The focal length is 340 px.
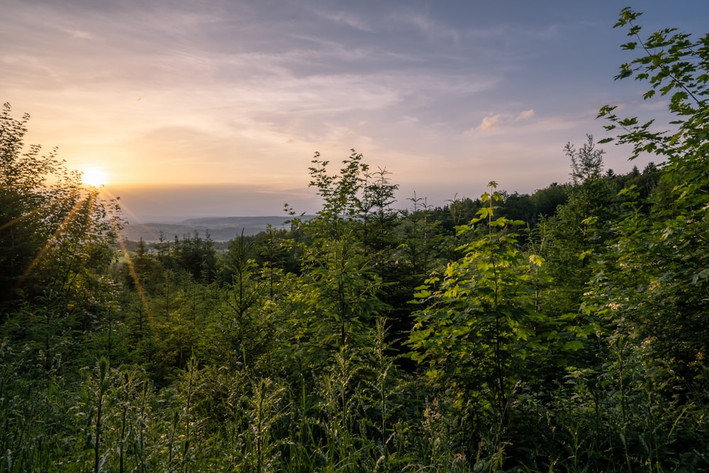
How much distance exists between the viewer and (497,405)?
3.92 meters

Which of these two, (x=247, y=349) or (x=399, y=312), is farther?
(x=399, y=312)

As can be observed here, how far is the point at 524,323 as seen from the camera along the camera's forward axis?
5363 millimetres

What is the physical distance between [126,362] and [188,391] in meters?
10.2

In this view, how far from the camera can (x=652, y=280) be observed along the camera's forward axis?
497 cm

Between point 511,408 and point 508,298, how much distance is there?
127 cm

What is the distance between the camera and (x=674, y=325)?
14.3ft

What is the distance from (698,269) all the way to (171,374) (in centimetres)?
1241

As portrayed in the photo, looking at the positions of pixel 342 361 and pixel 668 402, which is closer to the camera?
pixel 342 361

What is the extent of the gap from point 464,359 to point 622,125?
16.0 feet

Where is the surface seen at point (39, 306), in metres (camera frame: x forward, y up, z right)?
(9.88, -2.03, -9.10)

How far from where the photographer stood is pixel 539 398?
647 centimetres

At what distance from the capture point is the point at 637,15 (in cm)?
559

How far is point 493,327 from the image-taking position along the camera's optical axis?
4043 mm

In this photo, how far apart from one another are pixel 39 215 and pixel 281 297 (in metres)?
11.8

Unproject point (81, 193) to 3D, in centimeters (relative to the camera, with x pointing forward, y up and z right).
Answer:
(1584, 200, -1264)

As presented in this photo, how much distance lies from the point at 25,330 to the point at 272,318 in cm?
666

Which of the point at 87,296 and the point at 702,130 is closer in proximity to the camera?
the point at 702,130

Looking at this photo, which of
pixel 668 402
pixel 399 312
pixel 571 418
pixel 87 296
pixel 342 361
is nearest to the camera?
pixel 342 361

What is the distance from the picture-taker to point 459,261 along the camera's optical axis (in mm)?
4617

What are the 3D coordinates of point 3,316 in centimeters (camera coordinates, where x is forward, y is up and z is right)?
(1131, -265, -1158)

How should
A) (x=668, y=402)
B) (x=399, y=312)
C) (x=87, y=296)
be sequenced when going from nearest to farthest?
1. (x=668, y=402)
2. (x=399, y=312)
3. (x=87, y=296)

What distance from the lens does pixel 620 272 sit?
18.6 ft
